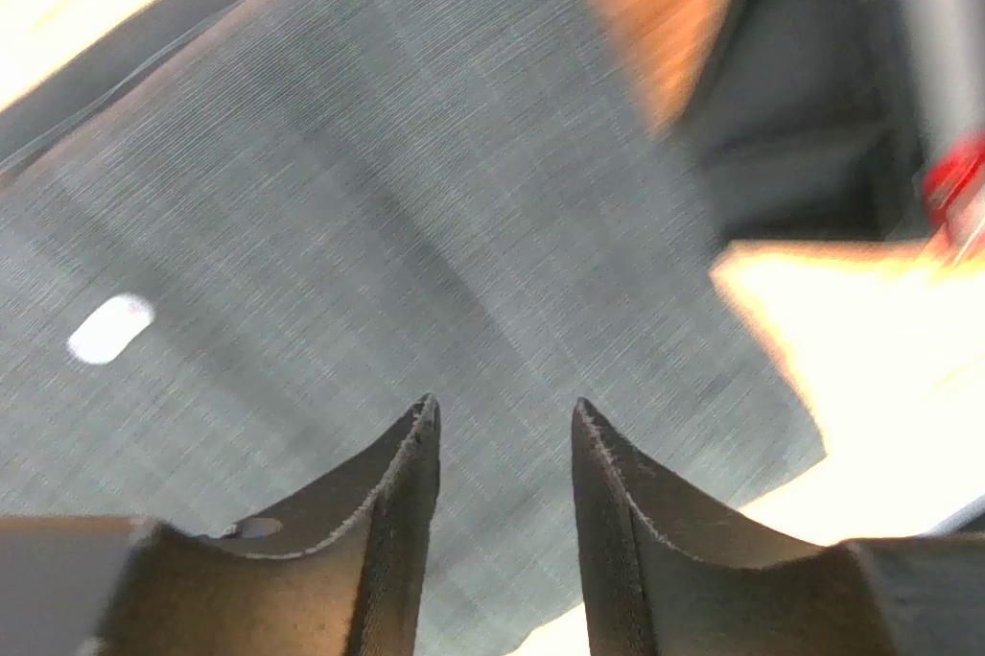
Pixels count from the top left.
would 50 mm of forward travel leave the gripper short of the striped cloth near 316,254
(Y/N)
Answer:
Y
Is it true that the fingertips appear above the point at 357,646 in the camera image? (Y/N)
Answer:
Y
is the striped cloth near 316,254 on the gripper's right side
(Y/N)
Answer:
N
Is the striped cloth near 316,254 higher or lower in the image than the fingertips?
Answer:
higher
